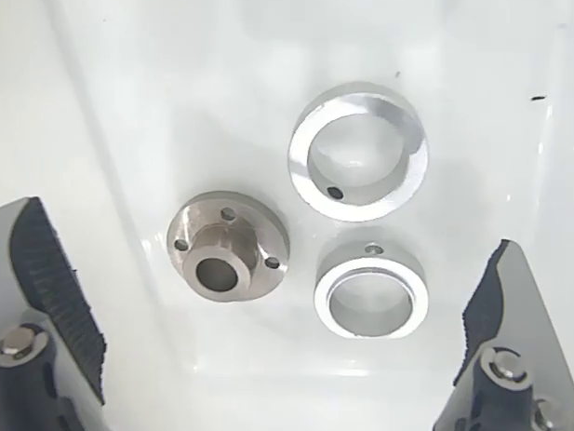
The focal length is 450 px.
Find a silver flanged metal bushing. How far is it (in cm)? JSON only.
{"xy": [227, 246], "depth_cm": 18.2}
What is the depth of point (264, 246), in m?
0.194
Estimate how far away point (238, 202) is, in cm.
18.8
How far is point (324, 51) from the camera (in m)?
0.157
